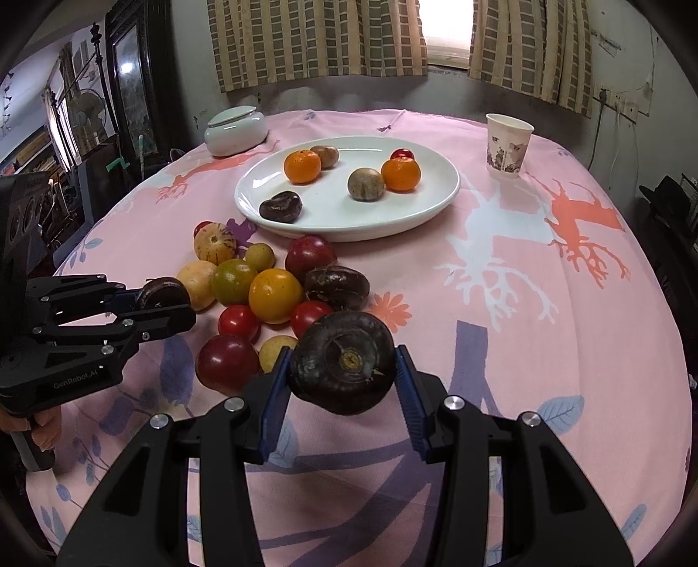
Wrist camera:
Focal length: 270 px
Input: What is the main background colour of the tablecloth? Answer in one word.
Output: Pink
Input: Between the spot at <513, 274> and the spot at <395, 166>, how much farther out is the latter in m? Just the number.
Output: 0.075
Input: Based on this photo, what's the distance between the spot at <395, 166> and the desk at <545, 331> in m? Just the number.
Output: 0.221
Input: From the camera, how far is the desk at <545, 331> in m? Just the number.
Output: 0.156
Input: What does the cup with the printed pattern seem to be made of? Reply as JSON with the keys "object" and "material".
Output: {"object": "cup", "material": "paper"}
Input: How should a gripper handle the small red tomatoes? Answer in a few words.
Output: Grip gently to avoid squashing them.
